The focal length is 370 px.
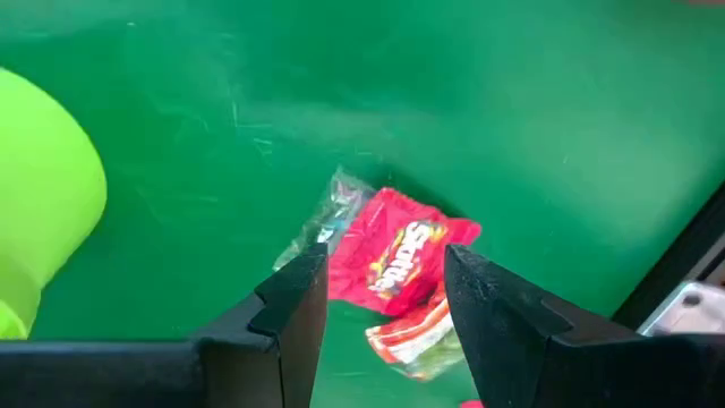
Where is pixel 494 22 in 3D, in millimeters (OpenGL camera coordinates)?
(62, 83, -168)

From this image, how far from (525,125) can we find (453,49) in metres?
0.055

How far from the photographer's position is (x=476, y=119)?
189 millimetres

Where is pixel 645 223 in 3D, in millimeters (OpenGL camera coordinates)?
(170, -13, -217)

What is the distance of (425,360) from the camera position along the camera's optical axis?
0.250 m

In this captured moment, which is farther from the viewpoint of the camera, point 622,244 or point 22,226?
point 622,244

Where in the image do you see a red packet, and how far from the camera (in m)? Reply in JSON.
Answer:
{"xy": [395, 260], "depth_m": 0.214}

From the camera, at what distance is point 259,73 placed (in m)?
0.179

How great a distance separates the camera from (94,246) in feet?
0.747

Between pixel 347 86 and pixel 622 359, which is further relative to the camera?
pixel 347 86

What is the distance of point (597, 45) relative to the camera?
0.172 meters

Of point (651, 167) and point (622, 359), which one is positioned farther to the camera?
point (651, 167)

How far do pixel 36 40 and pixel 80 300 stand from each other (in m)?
0.167

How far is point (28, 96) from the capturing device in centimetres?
17.7

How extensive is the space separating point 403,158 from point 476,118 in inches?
1.66

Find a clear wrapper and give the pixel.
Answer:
(329,215)

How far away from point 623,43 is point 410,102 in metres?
0.103

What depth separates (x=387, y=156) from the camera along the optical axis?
0.652ft

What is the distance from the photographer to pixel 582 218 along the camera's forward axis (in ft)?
0.708
